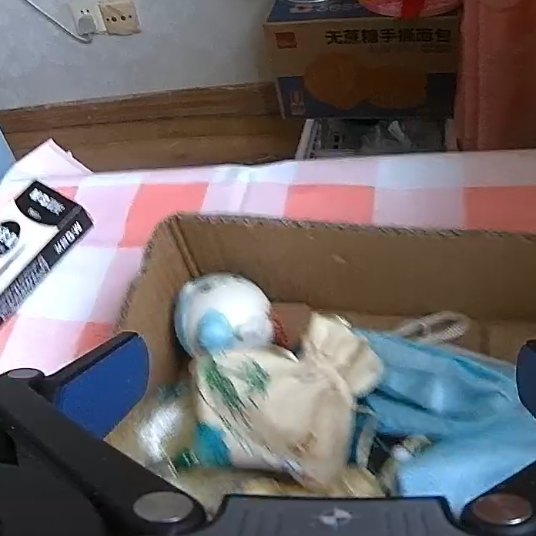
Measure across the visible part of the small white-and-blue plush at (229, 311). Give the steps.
True size ≈ 4.7 cm
Endpoints: (172, 320), (271, 305)
Size in the image = sqrt((271 - 172)^2 + (320 - 305)^2) = 100 px
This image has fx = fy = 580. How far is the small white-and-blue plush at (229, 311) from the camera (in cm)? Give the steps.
Distance = focal length * true size / size in the image = 580 * 4.7 / 100 = 27.3 cm
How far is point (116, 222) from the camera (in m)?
0.379
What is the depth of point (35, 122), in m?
1.422
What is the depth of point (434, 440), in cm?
21.2
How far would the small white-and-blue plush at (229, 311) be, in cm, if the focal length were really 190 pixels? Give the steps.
Distance = focal length * true size / size in the image = 190 * 4.7 / 100 = 8.9 cm
